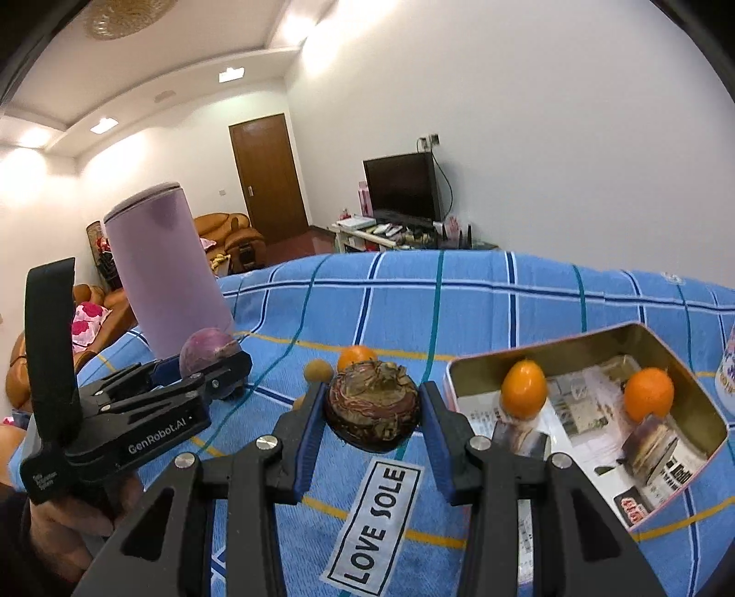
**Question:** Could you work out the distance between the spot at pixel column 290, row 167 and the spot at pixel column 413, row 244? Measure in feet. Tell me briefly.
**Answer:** My estimate is 11.0 feet.

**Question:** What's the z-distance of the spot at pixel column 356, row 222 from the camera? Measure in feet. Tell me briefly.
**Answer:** About 7.3 feet from the camera.

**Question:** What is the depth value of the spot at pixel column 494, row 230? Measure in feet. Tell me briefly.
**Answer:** 4.7 feet, roughly.

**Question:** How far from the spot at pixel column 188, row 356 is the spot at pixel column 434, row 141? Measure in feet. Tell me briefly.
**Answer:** Roughly 6.0 feet in a straight line.

